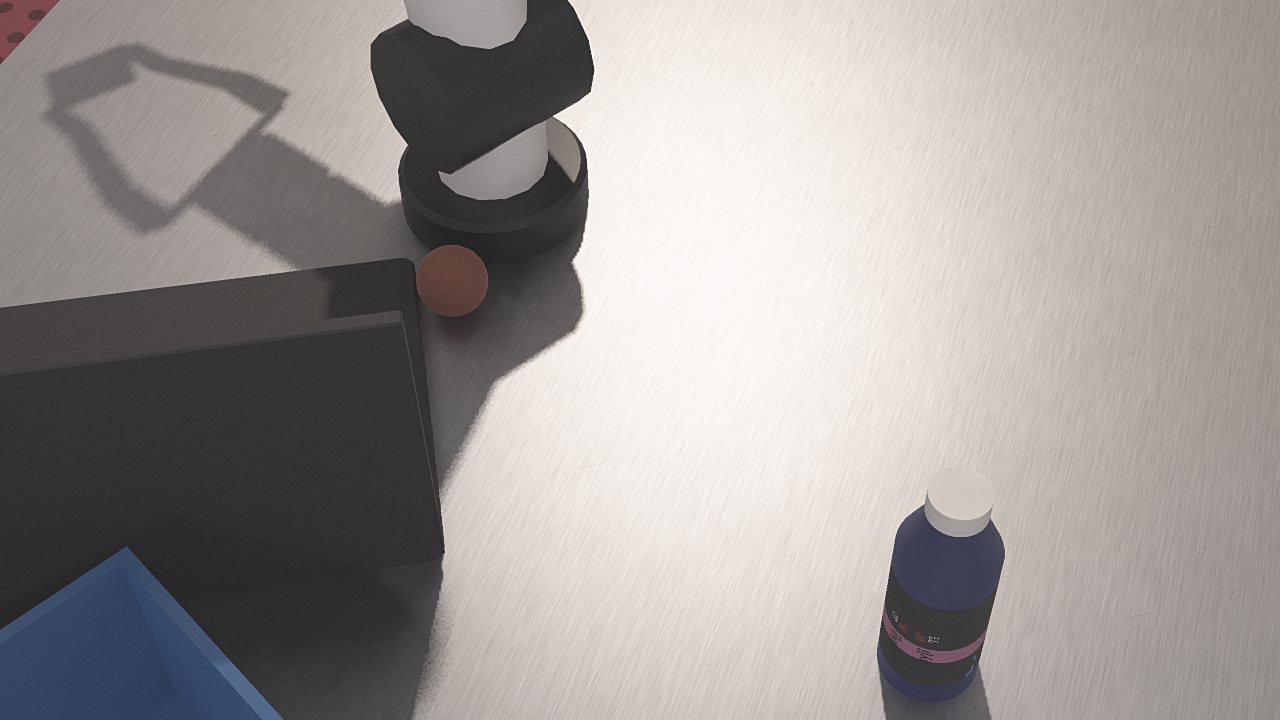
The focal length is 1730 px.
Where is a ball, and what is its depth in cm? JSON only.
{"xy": [452, 280], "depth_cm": 101.4}
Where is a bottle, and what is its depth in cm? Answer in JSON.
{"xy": [941, 588], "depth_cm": 79.4}
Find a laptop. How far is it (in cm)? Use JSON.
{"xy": [218, 433], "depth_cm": 80.2}
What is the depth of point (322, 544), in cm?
89.4
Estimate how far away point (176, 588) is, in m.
0.906
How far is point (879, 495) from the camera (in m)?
0.952
